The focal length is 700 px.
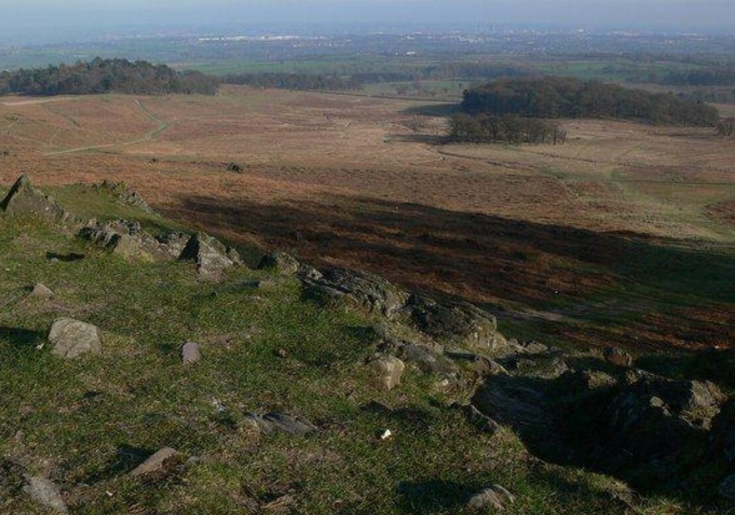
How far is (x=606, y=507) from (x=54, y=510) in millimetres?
6114

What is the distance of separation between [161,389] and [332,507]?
387 cm

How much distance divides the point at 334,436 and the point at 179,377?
2984 millimetres

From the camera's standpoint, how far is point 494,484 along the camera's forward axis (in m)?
8.70

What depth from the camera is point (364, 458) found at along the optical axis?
358 inches

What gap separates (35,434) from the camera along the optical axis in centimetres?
881

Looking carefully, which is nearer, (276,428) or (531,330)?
(276,428)

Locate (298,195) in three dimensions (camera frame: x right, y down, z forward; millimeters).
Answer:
(-5219, -4715, 53415)

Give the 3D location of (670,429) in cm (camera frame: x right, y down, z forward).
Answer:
(443, 252, 1020)

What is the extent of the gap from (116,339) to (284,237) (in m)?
23.2

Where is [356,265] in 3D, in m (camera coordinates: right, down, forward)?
(-0.47, 0.35, 30.83)

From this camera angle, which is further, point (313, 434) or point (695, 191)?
point (695, 191)

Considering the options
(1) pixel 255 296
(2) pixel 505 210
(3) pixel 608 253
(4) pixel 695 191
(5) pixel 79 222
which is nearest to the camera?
(1) pixel 255 296

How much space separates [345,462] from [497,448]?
2257 mm

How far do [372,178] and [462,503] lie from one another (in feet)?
233

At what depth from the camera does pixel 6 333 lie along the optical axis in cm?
1190

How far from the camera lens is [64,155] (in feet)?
257

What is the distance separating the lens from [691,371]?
14611 millimetres

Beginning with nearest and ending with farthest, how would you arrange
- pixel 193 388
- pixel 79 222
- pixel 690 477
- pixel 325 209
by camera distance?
pixel 690 477
pixel 193 388
pixel 79 222
pixel 325 209

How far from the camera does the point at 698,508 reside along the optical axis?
27.1 feet

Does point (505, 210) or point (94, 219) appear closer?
point (94, 219)

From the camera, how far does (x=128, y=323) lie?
1327cm

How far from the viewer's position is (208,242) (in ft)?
64.2
